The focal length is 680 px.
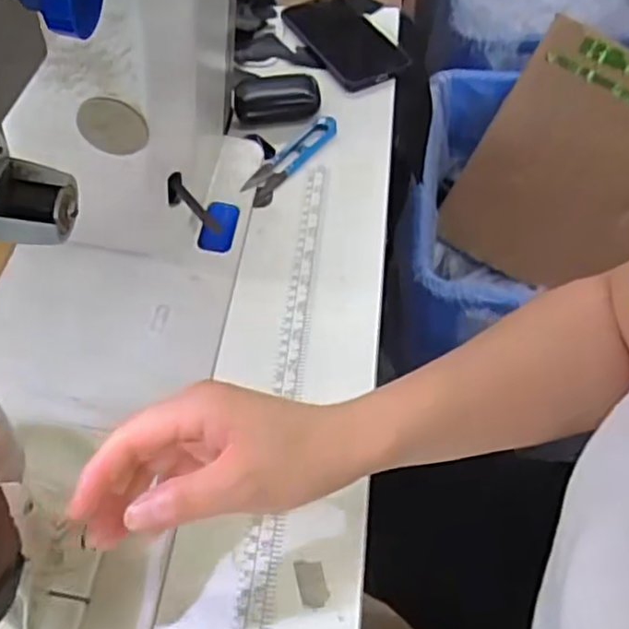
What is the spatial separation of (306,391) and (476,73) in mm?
732

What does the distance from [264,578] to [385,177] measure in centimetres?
35.1

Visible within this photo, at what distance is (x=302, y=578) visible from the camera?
1.378 feet

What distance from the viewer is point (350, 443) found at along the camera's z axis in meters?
0.351

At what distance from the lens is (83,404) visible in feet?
1.520

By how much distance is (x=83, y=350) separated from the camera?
0.477 metres

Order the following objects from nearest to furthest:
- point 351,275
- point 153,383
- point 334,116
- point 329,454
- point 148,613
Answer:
point 329,454
point 148,613
point 153,383
point 351,275
point 334,116

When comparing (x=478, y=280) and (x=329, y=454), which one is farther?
(x=478, y=280)

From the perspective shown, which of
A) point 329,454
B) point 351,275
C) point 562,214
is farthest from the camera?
point 562,214

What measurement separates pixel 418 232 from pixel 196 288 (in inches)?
13.83

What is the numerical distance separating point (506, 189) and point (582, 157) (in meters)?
0.121

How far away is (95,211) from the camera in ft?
1.705

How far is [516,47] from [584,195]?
0.833ft

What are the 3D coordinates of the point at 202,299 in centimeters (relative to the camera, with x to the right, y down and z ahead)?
(-8.7, -1.3, 52.1)

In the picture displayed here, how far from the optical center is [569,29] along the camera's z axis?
95.3cm

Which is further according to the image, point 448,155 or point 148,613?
point 448,155

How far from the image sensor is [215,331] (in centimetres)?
50.8

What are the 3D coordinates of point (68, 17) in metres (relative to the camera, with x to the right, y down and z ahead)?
(-0.050, -0.060, 0.129)

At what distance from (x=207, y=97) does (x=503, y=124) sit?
1.762 ft

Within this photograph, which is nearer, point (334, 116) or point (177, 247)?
point (177, 247)

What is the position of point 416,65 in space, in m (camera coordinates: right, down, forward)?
(0.106, -0.260, 0.691)

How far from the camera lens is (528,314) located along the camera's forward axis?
450mm

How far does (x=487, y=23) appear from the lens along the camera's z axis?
1086mm
